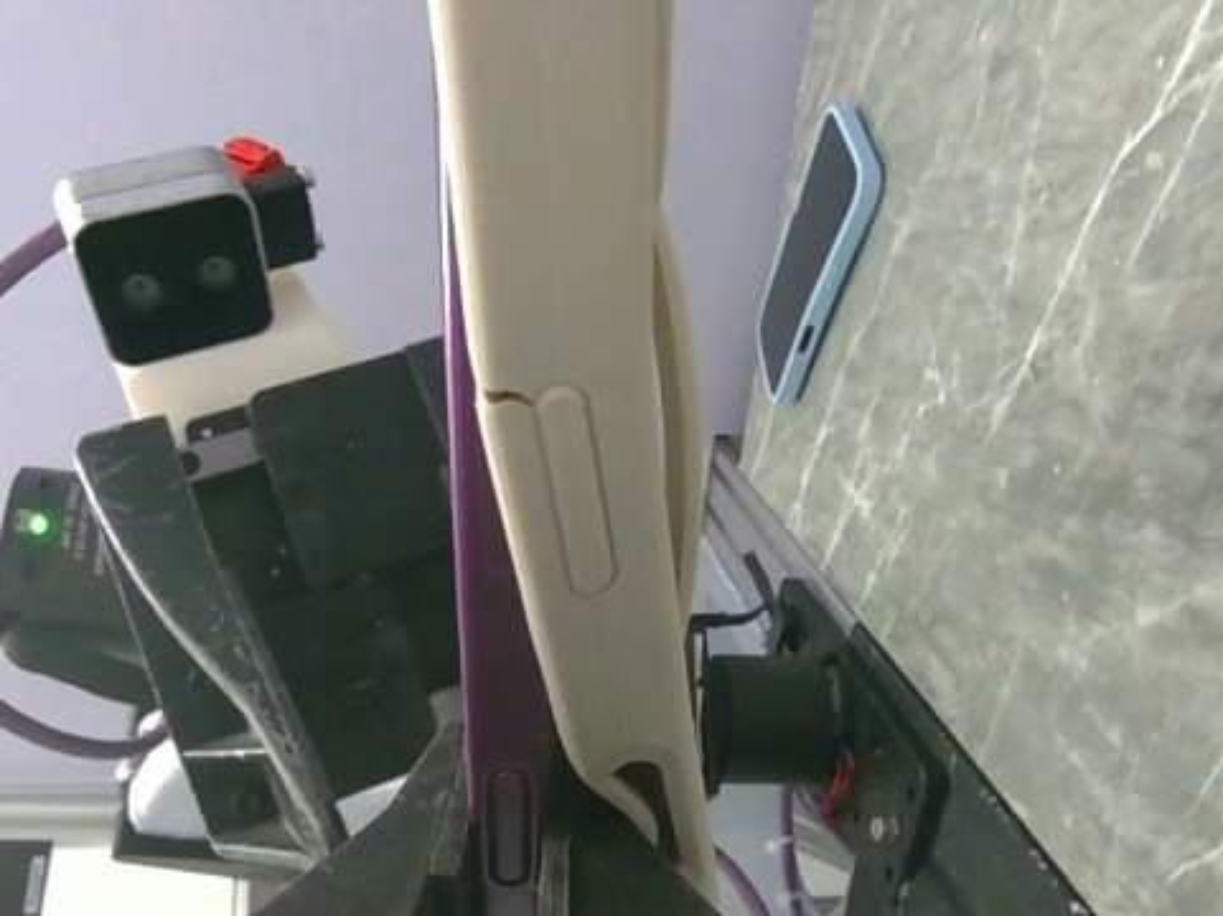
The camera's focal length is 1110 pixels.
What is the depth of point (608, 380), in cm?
8.2
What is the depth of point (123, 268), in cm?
25.1
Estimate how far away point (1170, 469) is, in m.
0.319
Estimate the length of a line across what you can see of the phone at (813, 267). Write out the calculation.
True size ≈ 15.6 cm
Endpoints: (770, 396), (863, 122)
Size in the image = √((863 - 770)² + (396 - 122)²) = 289 px
